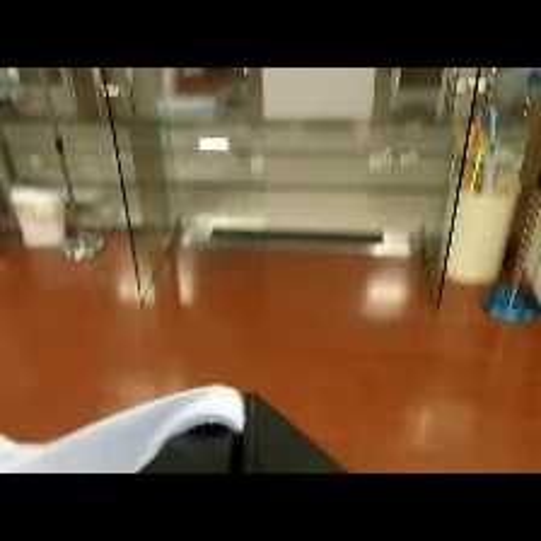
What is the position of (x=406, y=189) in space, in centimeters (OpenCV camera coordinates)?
(37.2, -24.0, 119.8)

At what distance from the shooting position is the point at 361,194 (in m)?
1.234

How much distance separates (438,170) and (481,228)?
0.176 metres

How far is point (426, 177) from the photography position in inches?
46.04

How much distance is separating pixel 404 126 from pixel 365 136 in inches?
3.11

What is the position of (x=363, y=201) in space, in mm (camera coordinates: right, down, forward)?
(288, -222, 1242)

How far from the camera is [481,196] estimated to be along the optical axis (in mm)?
1015

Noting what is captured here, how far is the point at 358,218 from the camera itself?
126.6 cm

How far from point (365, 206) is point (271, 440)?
3.808ft

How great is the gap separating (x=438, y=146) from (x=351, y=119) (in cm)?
18.4

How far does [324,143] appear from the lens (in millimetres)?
1197

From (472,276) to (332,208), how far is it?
342 mm

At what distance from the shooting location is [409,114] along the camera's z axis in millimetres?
1126

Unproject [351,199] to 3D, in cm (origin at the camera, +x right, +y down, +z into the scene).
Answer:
(26.2, -22.9, 124.7)

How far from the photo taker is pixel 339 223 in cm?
128.5

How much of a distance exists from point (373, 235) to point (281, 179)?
0.811 ft

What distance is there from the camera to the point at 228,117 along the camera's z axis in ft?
3.972

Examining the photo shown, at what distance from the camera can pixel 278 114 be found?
1183mm
